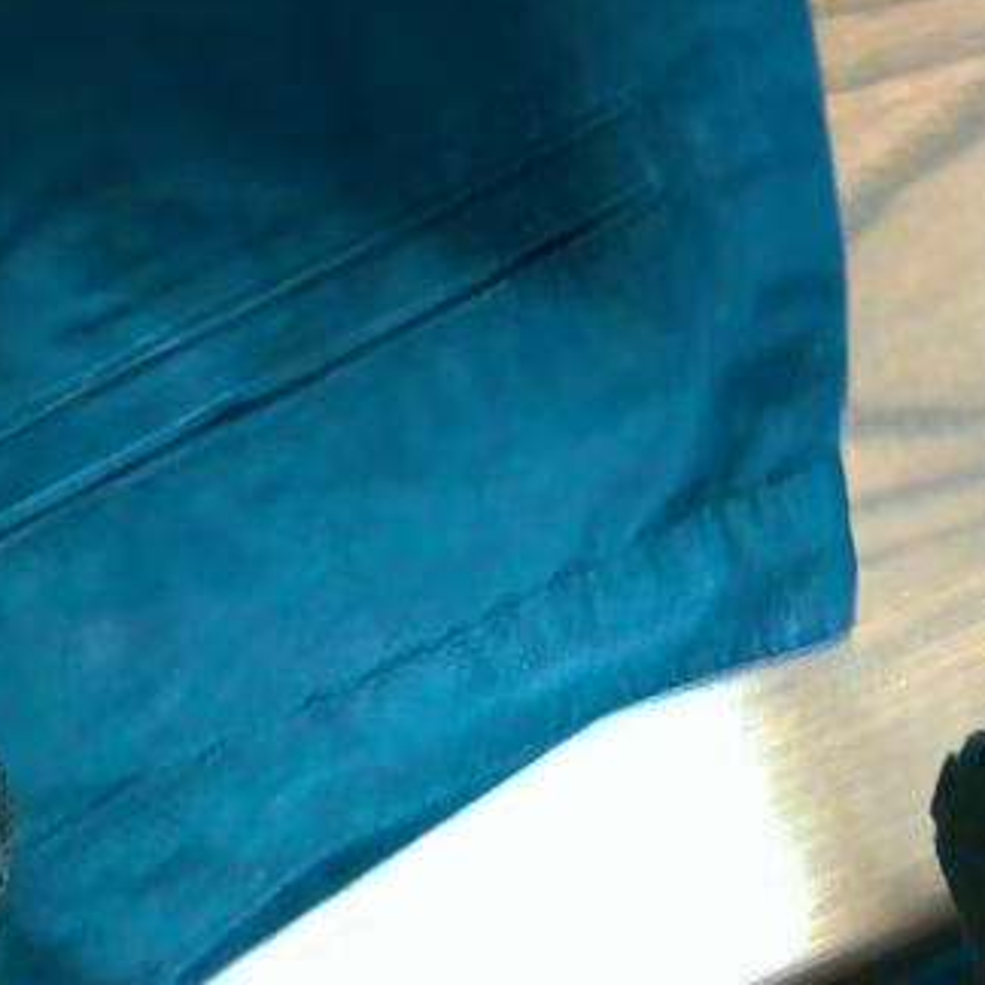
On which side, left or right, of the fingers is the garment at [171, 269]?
Left
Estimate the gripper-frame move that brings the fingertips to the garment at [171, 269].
Left 4.8 cm, up 2.8 cm, forward 8.2 cm
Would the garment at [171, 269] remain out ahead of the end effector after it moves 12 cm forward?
No
